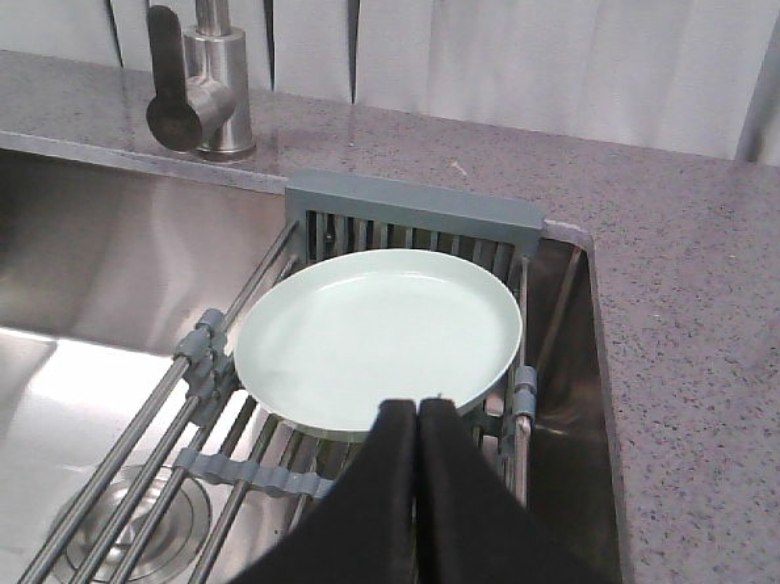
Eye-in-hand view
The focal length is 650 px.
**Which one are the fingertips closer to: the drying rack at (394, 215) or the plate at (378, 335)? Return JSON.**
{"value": "plate"}

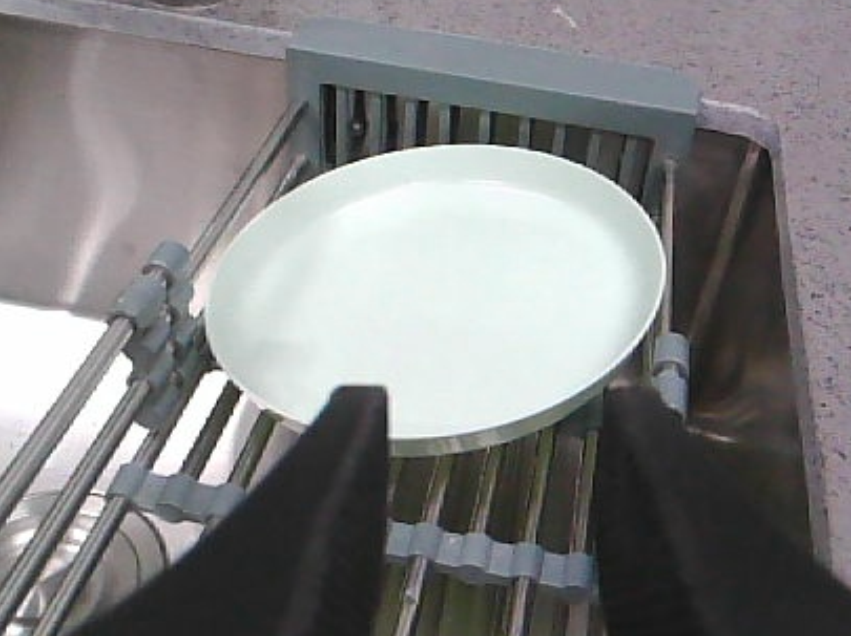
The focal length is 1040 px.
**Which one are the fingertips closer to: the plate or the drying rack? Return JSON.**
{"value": "plate"}

